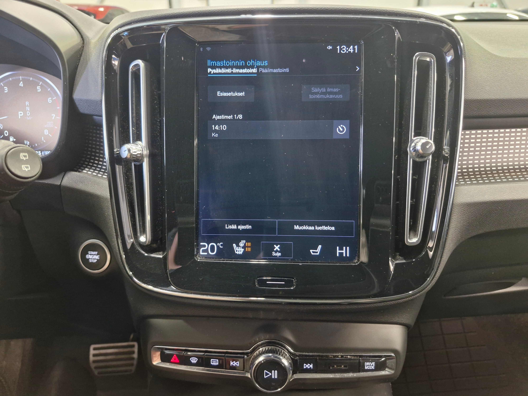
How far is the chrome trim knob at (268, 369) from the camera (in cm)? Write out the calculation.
Opposite edges: (271, 346), (271, 392)
True span: about 4.1 cm
Apparent span = 392 - 346 = 46 px
Focal length: about 350 px
Depth = focal length * true span / apparent span = 350 * 4.1 / 46 = 31.2 cm
